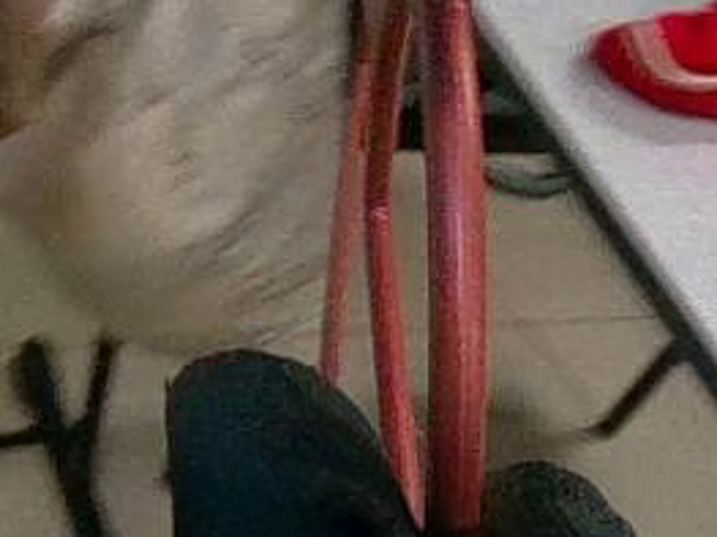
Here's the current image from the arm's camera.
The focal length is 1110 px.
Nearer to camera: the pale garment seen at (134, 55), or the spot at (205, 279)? The pale garment seen at (134, 55) is nearer.
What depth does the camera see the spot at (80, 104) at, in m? It's 0.585 m away.
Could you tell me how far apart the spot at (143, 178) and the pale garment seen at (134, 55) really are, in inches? Straight line: 3.0 in.
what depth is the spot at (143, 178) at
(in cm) I'd estimate 61.3 cm.
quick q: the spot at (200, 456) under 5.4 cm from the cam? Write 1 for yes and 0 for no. 0
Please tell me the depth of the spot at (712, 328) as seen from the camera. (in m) 0.390 m, roughly.
